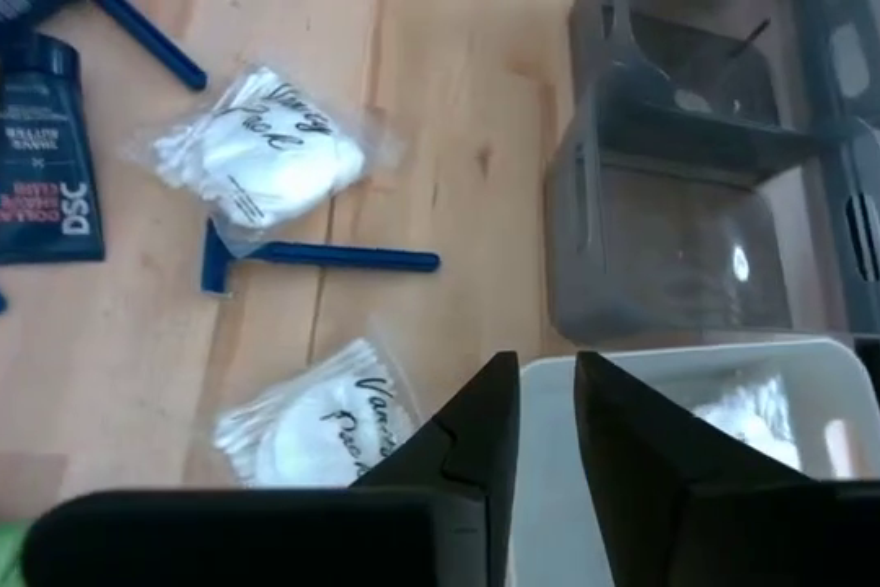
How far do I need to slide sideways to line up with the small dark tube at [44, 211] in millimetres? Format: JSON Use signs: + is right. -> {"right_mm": -218}
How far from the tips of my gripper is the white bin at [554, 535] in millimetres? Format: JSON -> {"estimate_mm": 190}
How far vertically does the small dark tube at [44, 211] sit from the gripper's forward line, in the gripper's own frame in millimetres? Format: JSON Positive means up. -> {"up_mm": 6}
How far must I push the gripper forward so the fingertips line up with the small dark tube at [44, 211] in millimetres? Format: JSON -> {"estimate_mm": 137}
